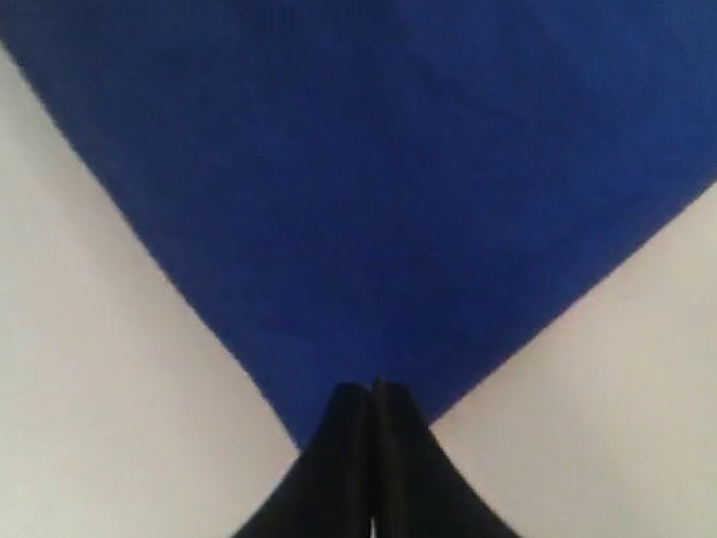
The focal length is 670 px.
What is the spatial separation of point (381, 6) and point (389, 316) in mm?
114

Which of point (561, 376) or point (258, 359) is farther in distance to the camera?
point (561, 376)

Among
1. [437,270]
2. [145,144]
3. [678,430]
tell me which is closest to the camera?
[145,144]

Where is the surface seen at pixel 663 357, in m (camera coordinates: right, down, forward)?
(0.136, 0.039, 0.300)

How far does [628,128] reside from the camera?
282mm

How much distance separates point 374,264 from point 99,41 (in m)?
0.119

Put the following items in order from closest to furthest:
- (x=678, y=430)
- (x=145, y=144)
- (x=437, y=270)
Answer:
(x=145, y=144) → (x=437, y=270) → (x=678, y=430)

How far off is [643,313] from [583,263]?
0.043m

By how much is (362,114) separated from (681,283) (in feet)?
0.550

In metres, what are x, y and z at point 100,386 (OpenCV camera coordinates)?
(-0.088, 0.040, 0.232)

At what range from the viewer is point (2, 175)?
220 millimetres

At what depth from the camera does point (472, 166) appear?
10.19 inches

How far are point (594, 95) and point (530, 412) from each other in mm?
134

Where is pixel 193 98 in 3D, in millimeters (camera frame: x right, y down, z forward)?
(-55, -57, 222)

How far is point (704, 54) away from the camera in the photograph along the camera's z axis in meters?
0.293

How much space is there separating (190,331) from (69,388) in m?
0.043

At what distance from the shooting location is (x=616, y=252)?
0.284m

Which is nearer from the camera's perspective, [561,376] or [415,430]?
[415,430]

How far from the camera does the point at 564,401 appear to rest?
0.286m

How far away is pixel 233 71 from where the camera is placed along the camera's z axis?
0.226 meters

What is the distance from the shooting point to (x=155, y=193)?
0.220 m

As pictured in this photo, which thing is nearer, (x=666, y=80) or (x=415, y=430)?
(x=415, y=430)

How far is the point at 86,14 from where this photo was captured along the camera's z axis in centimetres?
21.2
